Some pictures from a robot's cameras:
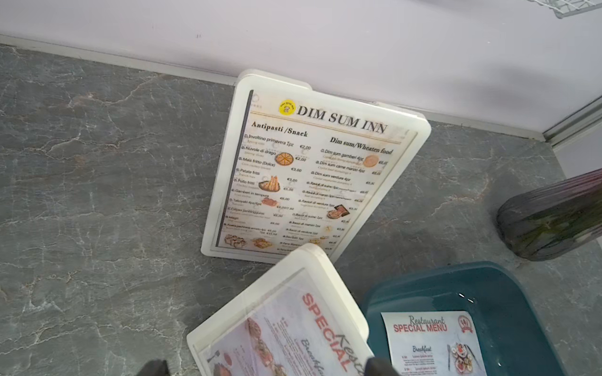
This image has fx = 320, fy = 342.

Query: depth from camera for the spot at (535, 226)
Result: 54.4 cm.
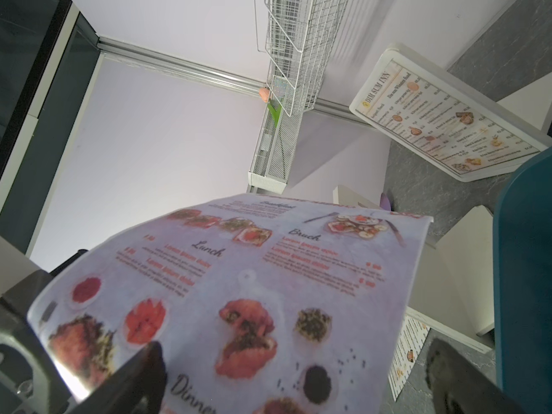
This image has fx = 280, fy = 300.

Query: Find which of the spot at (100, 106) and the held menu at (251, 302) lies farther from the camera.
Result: The spot at (100, 106).
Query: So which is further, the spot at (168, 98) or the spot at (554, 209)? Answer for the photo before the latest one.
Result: The spot at (554, 209).
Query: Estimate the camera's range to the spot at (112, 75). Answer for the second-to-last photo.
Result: 43.0 cm.
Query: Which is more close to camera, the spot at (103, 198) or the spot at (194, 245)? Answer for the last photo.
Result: The spot at (194, 245).
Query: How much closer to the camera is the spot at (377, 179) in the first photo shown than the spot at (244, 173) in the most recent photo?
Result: 55.6 cm.
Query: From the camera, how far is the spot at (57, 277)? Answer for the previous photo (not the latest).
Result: 30.0 cm.
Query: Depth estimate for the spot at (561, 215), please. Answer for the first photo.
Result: 51.9 cm.
